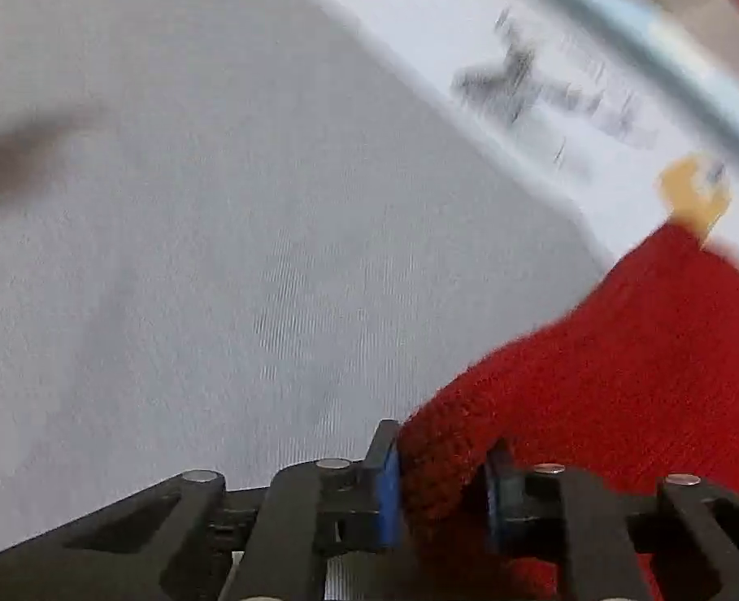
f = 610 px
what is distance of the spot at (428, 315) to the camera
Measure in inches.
10.1 inches

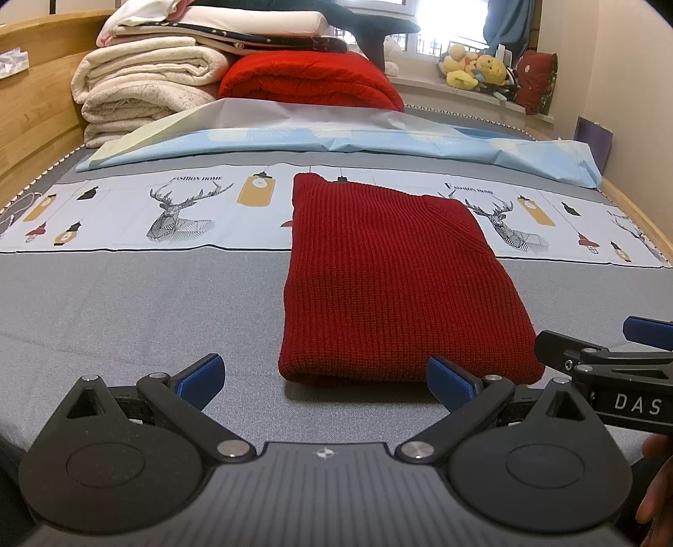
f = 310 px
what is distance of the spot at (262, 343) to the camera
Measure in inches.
12.1 inches

